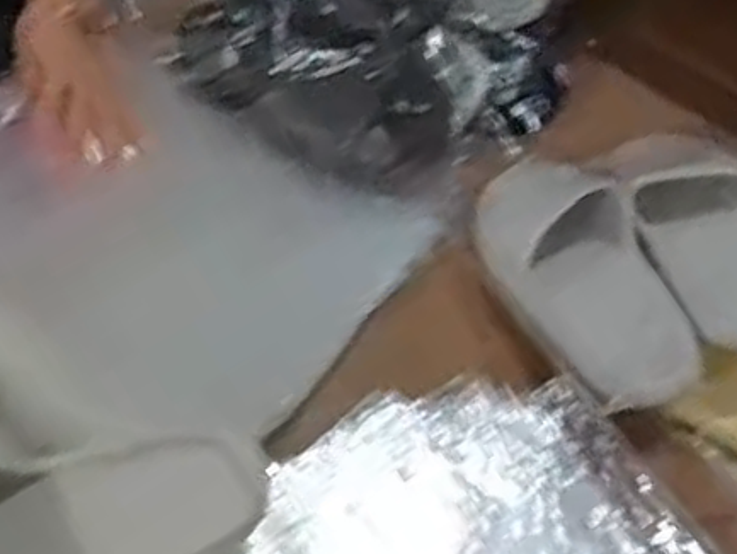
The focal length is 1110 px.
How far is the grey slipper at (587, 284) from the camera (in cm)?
87.2
